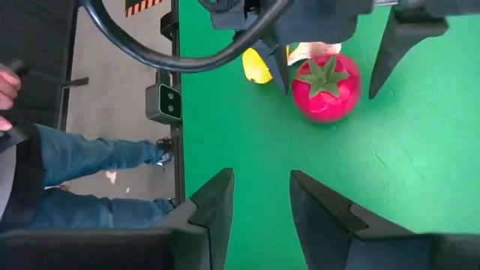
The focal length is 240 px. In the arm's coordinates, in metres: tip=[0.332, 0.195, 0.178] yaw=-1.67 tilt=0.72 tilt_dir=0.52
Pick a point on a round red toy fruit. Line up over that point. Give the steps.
Round red toy fruit: pixel (327, 82)
Going straight down, the gripper lands at: (324, 184)
Error right in the picture ≈ 0.017 m
Error up in the picture ≈ 0.090 m
Picture right, in the arm's axes = (cos(yaw), sin(yaw)) = (cos(-1.67), sin(-1.67)) = (-0.099, -0.995)
Picture up, in the arm's axes = (-sin(yaw), cos(yaw)) = (0.995, -0.099)
Move = error right × picture right + error up × picture up = 0.017 × (-0.099, -0.995) + 0.090 × (0.995, -0.099) = (0.088, -0.026) m
New position = tip + move = (0.332, 0.195) + (0.088, -0.026) = (0.420, 0.169) m
Length of the move = √(0.088² + (-0.026)²) = 0.092 m
Lined up before moving (within 0.02 m)? 0.092 ≥ 0.02, so no
